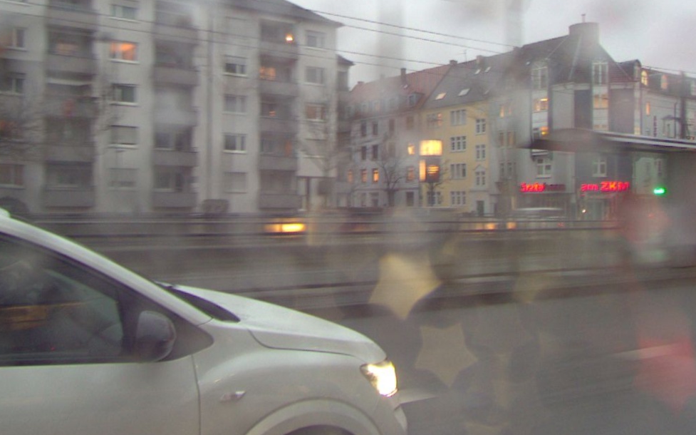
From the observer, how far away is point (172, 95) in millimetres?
46991

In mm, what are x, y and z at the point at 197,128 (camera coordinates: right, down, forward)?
(-10372, -5826, 46955)

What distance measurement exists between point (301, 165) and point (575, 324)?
4489 centimetres

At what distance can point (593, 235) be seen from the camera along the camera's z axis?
13457 mm

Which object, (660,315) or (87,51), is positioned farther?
(87,51)

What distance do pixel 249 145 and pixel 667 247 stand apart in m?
37.3

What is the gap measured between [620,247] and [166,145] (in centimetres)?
3546

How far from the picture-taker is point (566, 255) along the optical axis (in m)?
12.9

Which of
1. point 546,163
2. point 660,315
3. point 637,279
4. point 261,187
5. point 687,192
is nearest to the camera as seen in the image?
point 660,315

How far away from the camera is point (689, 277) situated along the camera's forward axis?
45.7 feet

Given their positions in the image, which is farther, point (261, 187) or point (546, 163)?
point (546, 163)

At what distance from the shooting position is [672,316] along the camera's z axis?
919 centimetres

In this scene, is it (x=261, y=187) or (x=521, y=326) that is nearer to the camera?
(x=521, y=326)

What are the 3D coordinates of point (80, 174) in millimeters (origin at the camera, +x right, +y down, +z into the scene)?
(-17176, -2650, 43051)

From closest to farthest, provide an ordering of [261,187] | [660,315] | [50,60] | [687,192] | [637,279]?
[660,315] < [637,279] < [687,192] < [50,60] < [261,187]

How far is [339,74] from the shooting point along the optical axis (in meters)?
64.1

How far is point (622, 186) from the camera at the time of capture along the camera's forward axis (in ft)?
46.2

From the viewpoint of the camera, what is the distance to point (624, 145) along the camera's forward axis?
1419cm

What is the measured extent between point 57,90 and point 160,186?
10036mm

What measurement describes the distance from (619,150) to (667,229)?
2.27m

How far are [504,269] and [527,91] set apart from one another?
68051 millimetres

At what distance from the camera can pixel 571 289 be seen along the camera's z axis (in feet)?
37.6

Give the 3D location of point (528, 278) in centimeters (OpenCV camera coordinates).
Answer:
(280, 91, 1156)
